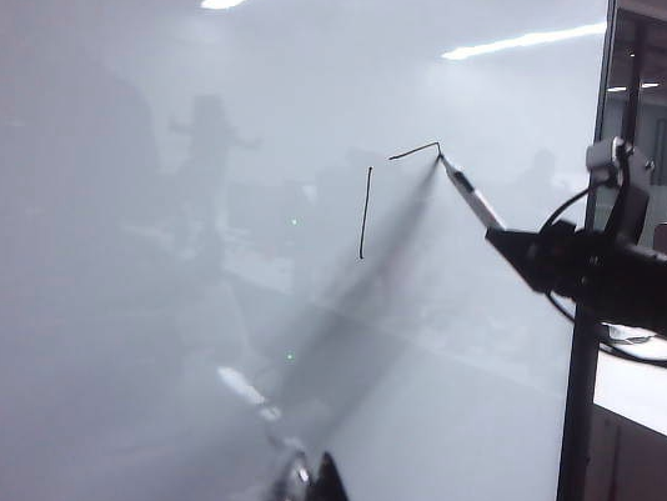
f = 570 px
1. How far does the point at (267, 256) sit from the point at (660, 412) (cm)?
104.4 centimeters or so.
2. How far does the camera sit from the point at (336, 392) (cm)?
Maybe 52.8 centimeters.
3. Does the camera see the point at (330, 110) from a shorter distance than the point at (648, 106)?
yep
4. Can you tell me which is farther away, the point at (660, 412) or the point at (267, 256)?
It's the point at (660, 412).
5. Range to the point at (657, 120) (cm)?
Depth: 246.5 centimeters.
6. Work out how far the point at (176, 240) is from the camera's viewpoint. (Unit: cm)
Its depth is about 43.2 centimeters.
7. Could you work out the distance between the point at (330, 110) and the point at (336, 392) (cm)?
Just about 25.6 centimeters.
